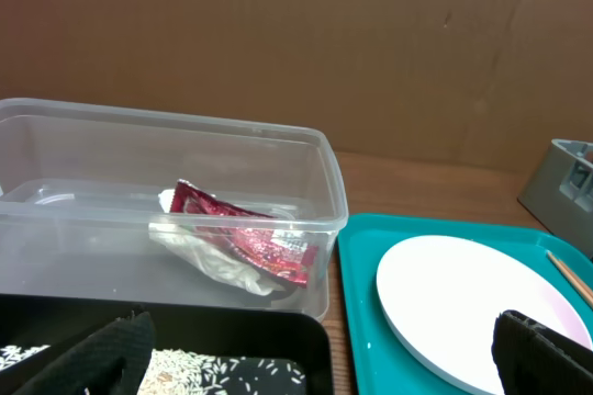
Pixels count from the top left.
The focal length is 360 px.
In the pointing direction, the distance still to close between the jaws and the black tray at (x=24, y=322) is 0.103m.
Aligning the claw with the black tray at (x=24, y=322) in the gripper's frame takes 0.200m to the left and 0.105m down.
